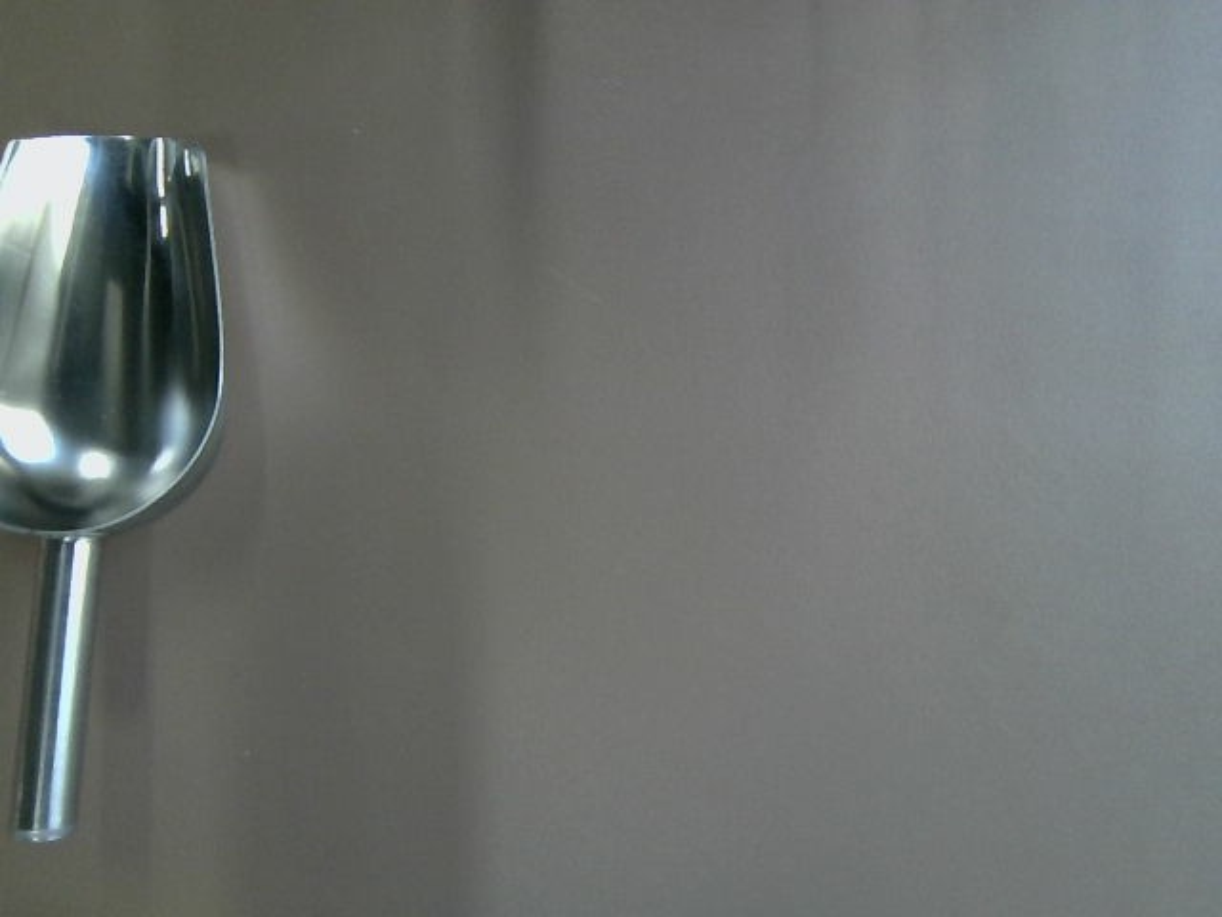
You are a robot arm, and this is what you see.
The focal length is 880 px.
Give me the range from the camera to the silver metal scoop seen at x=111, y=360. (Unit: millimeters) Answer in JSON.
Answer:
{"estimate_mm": 307}
